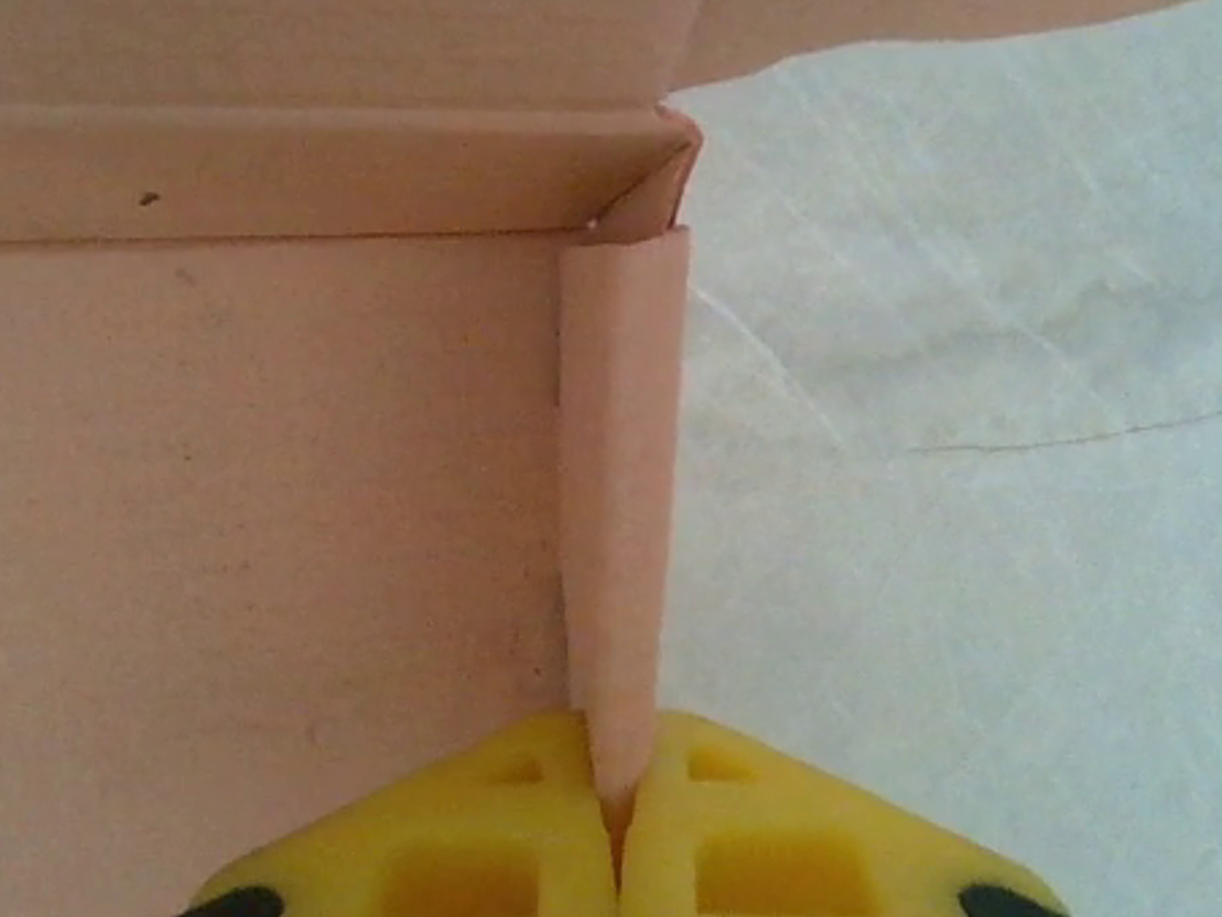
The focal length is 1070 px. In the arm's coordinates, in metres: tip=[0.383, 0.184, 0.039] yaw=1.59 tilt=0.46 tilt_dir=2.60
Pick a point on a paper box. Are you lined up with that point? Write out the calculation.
Paper box: at (152, 504)
Spot straight below the gripper: (558, 677)
Gap right in the image ~ -0.041 m
Gap up in the image ~ 0.022 m
Image right, in the arm's axes = (cos(yaw), sin(yaw)) = (cos(1.59), sin(1.59)) = (-0.019, 1.000)
Image up, in the arm's axes = (-sin(yaw), cos(yaw)) = (-1.000, -0.019)
Move = gap right * image right + gap up * image up = -0.041 * (-0.019, 1.000) + 0.022 * (-1.000, -0.019) = (-0.021, -0.041) m
Goal = tip + move = (0.383, 0.184) + (-0.021, -0.041) = (0.362, 0.143) m
Length of the move = sqrt((-0.021)**2 + (-0.041)**2) = 0.046 m
Lined up (within 0.02 m)? 0.046 >= 0.02, so no
